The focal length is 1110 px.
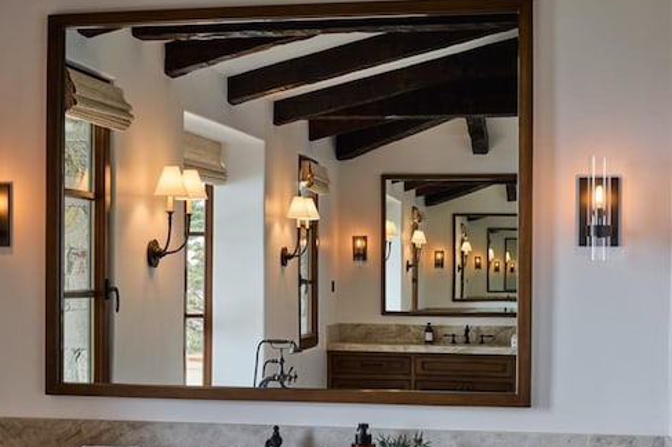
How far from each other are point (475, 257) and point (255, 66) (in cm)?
89

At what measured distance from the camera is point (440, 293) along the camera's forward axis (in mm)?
3297

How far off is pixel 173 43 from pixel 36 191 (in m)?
0.63

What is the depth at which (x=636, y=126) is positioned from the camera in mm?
3180

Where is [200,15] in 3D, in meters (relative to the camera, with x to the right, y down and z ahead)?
(-0.41, -0.63, 3.37)

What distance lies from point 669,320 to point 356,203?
3.14ft

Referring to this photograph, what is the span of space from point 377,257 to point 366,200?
0.17 m

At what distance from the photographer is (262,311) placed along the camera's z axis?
335cm

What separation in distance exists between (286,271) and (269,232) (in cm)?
13

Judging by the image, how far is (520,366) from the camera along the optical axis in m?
3.19

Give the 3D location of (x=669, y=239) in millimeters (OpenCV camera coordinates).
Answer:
(933, 44, 3140)

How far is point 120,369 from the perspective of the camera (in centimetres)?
340

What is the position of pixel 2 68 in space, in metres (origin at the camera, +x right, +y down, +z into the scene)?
(-1.06, -0.49, 3.49)

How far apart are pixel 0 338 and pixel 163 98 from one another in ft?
3.01

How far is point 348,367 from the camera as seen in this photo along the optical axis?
3.27 metres

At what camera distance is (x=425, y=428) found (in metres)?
3.24

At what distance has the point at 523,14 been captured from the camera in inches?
127

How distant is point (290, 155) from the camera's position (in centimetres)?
337
